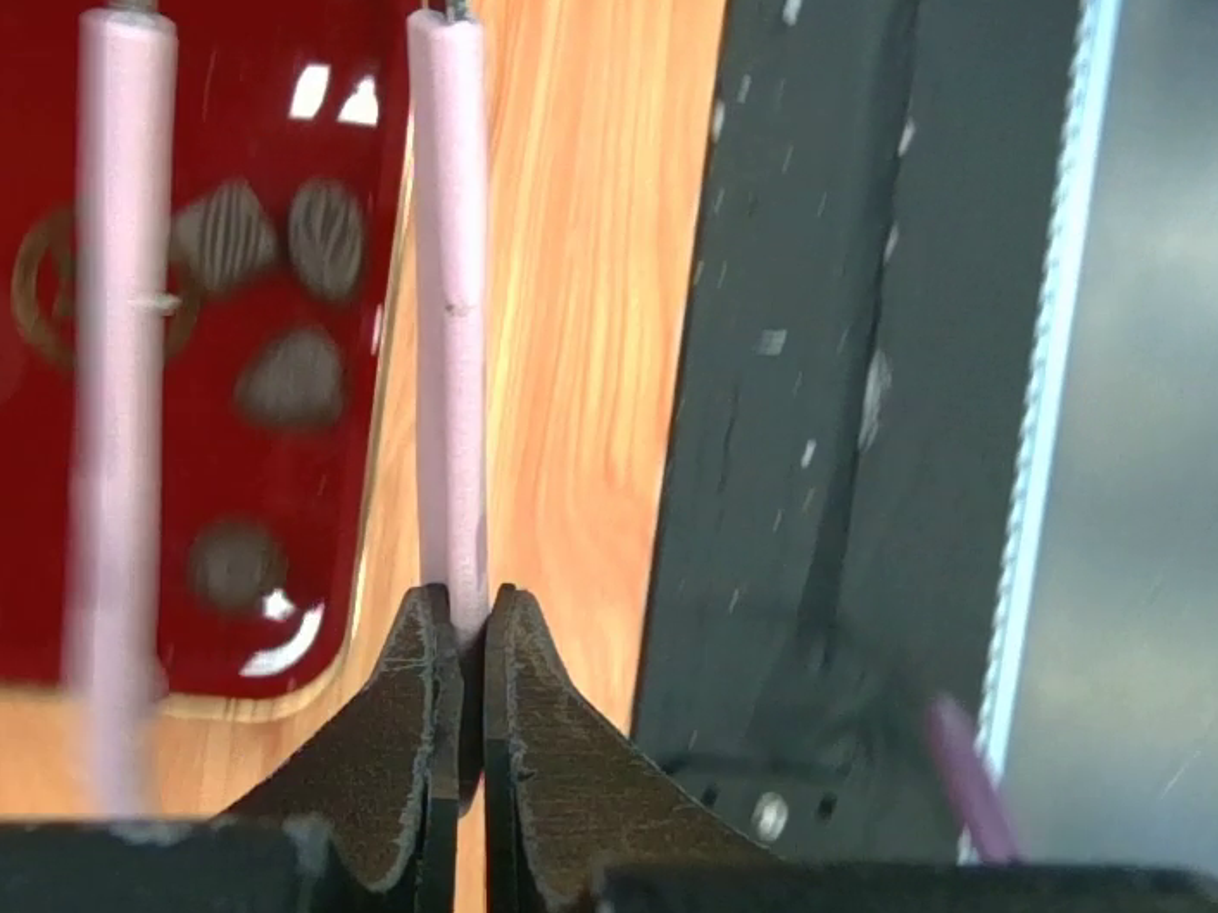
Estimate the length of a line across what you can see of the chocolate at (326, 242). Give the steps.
Actual span: about 3.5 cm
Edge pixels: (326, 180), (326, 301)
Span in the image = 301 - 180 = 121 px
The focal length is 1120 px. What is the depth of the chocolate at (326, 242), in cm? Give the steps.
Depth = focal length * actual span / span in the image = 1120 * 3.5 / 121 = 32.4 cm
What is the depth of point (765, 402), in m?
0.360
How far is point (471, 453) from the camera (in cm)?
12.1
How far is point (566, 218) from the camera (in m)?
0.351
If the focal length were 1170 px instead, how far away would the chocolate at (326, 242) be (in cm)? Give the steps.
Depth = focal length * actual span / span in the image = 1170 * 3.5 / 121 = 33.8 cm
